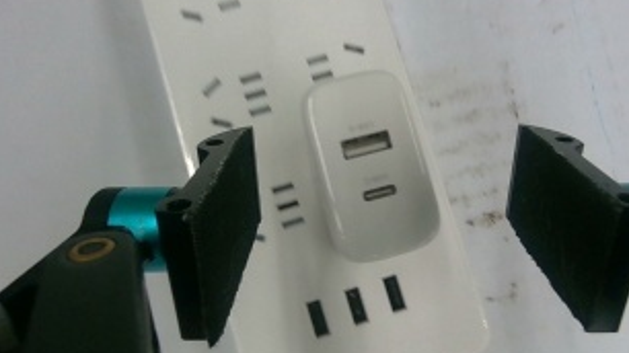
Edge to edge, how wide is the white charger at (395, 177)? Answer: 3.7 cm
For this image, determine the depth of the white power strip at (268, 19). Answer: 16.6 cm
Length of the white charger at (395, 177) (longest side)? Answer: 6.5 cm
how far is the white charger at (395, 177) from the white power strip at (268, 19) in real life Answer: 7.5 cm
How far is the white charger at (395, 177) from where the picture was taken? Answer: 15.7 cm
